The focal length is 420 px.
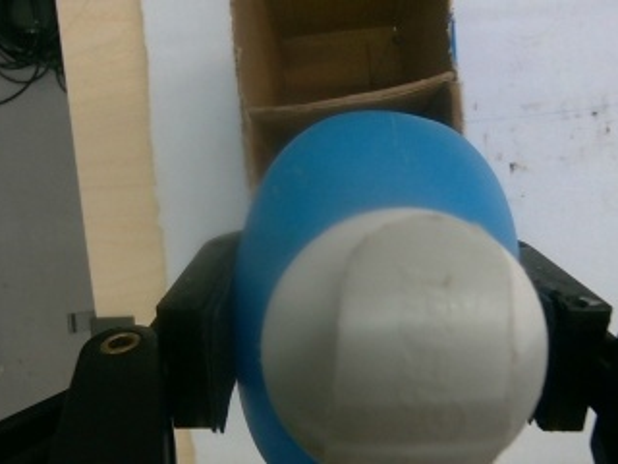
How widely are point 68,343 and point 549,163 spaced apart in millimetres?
1206

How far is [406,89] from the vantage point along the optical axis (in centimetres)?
18.7

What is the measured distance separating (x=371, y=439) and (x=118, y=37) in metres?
0.431

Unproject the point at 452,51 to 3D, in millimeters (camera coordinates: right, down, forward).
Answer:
(64, -80, 183)

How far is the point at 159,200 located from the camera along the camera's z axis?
38.4 cm

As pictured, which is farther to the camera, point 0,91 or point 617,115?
point 0,91

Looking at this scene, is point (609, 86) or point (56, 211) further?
point (56, 211)

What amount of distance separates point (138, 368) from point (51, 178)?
1.235m

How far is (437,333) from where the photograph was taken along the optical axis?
0.056m

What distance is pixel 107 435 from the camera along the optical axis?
0.175 feet

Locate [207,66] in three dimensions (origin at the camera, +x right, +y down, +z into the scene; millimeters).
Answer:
(-88, -144, 368)

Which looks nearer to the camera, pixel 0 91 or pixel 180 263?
pixel 180 263

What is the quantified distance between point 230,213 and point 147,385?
31.6cm

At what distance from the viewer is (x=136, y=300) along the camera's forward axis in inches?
15.87

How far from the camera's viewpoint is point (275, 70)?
0.979 feet

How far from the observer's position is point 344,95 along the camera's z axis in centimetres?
34.6

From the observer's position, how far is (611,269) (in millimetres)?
334

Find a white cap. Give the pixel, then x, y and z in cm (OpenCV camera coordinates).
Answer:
(402, 335), at (1.3, 1.4, 5.6)
